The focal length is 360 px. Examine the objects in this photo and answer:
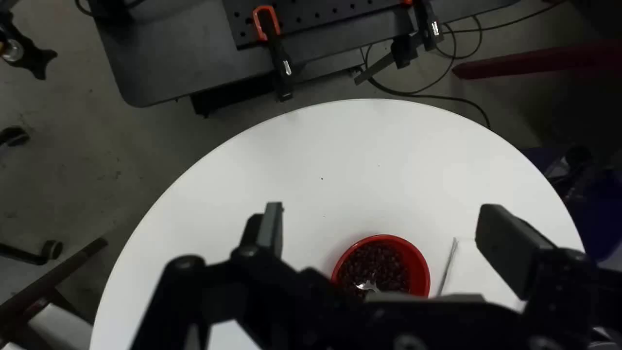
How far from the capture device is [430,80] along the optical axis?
1.44 meters

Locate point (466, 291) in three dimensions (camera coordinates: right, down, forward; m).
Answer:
(0.273, 0.204, 0.633)

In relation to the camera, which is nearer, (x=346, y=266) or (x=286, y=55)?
(x=286, y=55)

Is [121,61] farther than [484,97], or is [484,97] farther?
[484,97]

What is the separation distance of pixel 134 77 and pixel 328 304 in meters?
0.47

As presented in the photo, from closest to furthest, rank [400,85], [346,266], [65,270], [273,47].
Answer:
[273,47], [346,266], [65,270], [400,85]

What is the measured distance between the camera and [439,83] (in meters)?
1.45

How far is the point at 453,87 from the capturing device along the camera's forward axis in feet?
4.79

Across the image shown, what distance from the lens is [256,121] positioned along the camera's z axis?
4.369 feet

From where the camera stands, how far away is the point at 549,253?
121mm

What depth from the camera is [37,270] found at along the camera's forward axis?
1.24m

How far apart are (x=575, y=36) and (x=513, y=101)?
373 mm

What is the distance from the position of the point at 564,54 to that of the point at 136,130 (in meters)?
1.37

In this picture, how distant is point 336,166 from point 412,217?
0.526 ft

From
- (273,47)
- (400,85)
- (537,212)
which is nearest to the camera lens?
(273,47)

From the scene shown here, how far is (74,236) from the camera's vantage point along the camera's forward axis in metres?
1.26

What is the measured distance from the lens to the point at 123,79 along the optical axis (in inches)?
18.31

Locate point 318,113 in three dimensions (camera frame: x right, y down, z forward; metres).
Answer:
(0.009, -0.101, 0.573)

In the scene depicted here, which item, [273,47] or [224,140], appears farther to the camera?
[224,140]

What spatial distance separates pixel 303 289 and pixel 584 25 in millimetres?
1938

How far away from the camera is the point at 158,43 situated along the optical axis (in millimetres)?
465

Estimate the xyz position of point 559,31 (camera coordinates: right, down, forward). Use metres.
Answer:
(1.030, -0.607, 1.491)

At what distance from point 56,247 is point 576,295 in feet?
4.95
